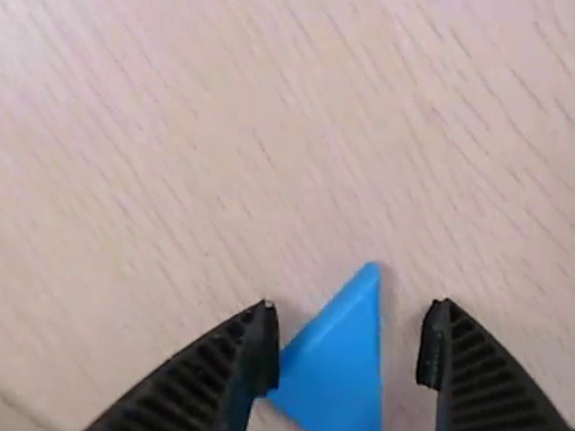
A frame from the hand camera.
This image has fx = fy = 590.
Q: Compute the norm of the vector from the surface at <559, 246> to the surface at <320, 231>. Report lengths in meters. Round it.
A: 0.05 m
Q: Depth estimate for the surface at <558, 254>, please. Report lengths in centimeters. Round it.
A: 12 cm
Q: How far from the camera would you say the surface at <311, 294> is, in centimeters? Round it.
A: 12 cm
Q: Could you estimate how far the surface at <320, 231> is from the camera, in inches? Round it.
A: 5 in
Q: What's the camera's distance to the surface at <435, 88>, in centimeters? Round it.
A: 12 cm
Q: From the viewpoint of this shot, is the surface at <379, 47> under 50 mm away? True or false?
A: False
